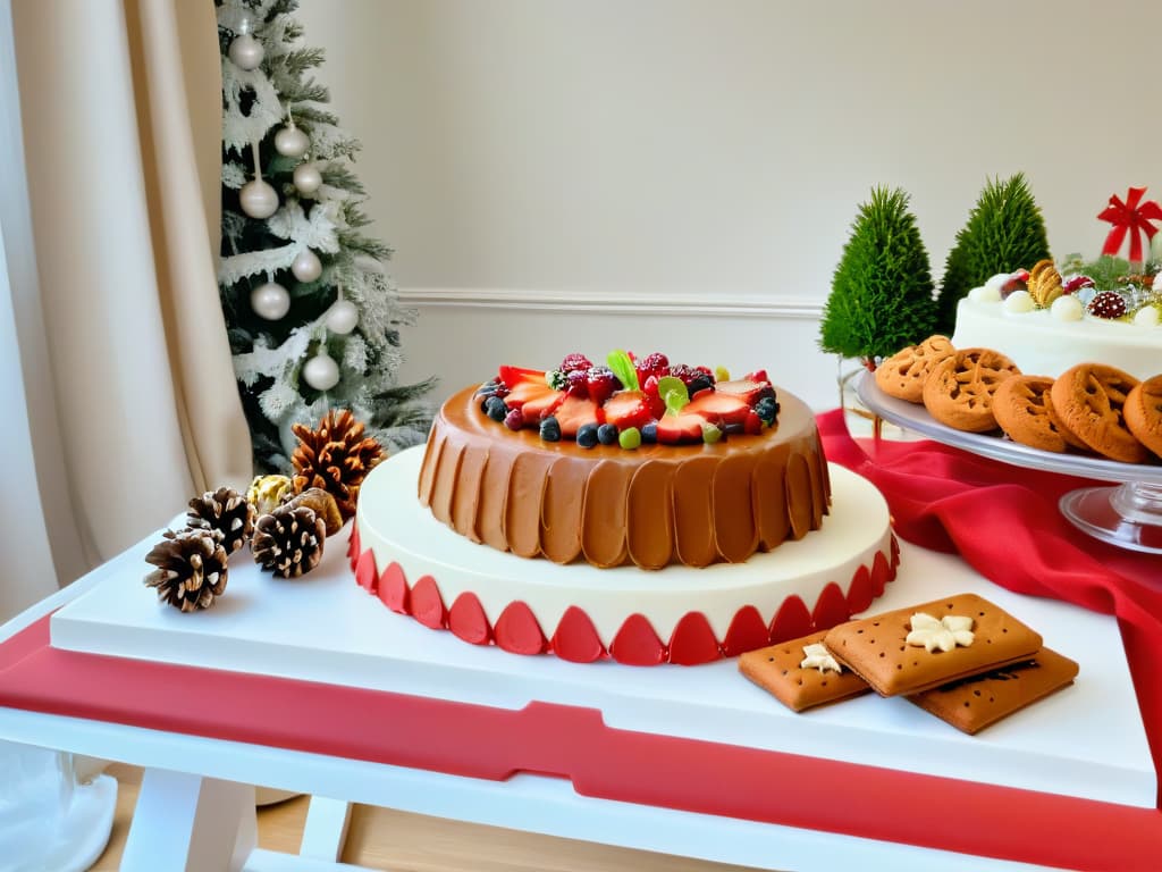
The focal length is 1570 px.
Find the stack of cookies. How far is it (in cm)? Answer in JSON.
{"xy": [919, 663], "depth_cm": 75.9}
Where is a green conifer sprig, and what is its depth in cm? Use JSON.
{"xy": [880, 283], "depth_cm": 127.7}
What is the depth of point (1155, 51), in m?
1.680
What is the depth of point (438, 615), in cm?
83.6
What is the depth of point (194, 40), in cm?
149.0
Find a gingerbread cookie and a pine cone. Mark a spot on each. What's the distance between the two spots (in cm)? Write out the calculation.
Gingerbread cookie: at (931, 644), depth ≈ 77.3 cm
Pine cone: at (335, 458), depth ≈ 99.6 cm
Difference across the image ≈ 34.0 cm
Depth difference = 99.6 - 77.3 = 22.3 cm
Distance = sqrt(difference across the image^2 + depth difference^2) = sqrt(34.0^2 + 22.3^2) = 40.7 cm
